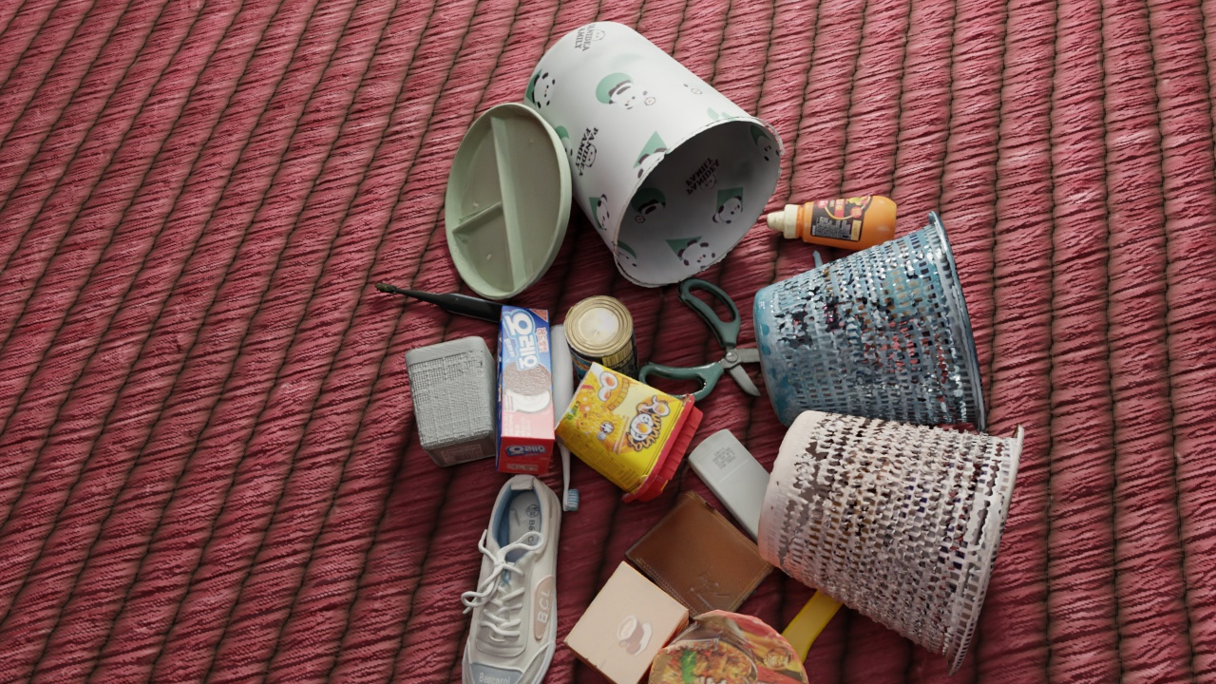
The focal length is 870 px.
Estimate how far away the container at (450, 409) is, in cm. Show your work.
Edges: (449, 341), (449, 466)
Real size across the line of sight: about 13.8 cm
Size in pixels = 466 - 341 = 125 px
Distance = focal length * real size / size in pixels = 870 * 13.8 / 125 = 96.0 cm
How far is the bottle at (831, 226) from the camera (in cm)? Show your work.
Edges: (767, 225), (896, 213)
Real size across the line of sight: about 15.5 cm
Size in pixels = sqrt((896 - 767)^2 + (225 - 213)^2) = 130 px
Distance = focal length * real size / size in pixels = 870 * 15.5 / 130 = 103.7 cm
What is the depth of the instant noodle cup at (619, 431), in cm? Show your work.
Edges: (571, 400), (681, 461)
Real size across the line of sight: about 13.0 cm
Size in pixels = sqrt((681 - 571)^2 + (461 - 400)^2) = 126 px
Distance = focal length * real size / size in pixels = 870 * 13.0 / 126 = 89.8 cm
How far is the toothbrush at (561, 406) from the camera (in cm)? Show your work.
Edges: (561, 324), (568, 512)
Real size across the line of sight: about 21.0 cm
Size in pixels = sqrt((568 - 561)^2 + (512 - 324)^2) = 188 px
Distance = focal length * real size / size in pixels = 870 * 21.0 / 188 = 97.2 cm
